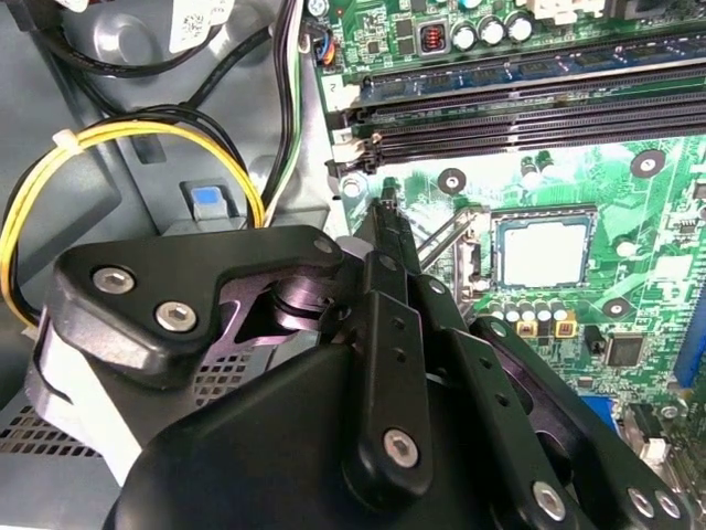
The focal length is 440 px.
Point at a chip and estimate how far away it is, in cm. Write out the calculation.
Position in the image: (623, 353)
Edges: (608, 351), (641, 351)
Apparent size = 641 - 608 = 33 px
Real size ~ 1.6 cm
Depth = focal length * real size / apparent size = 440 * 1.6 / 33 = 21.3 cm
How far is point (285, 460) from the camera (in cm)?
6.1
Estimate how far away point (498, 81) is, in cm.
13.5
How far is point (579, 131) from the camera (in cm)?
16.2
